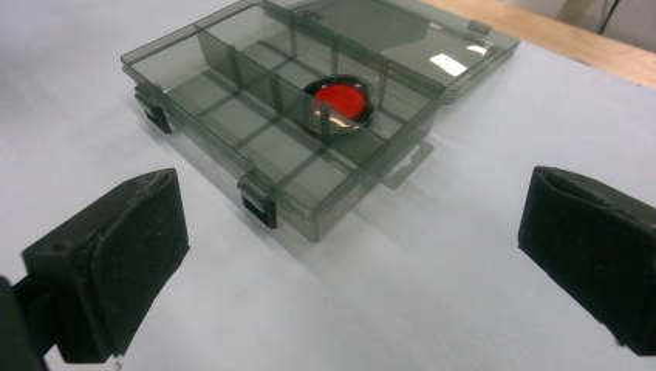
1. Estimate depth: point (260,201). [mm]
The depth is 186 mm.
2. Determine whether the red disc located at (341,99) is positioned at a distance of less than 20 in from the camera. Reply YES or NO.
YES.
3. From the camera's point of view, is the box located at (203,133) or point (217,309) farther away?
The box located at (203,133) lies farther out.
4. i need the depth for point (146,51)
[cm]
Around 24.9 cm.
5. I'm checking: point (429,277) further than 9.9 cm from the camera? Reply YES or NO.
YES.
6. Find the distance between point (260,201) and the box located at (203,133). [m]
I'd say 0.060 m.
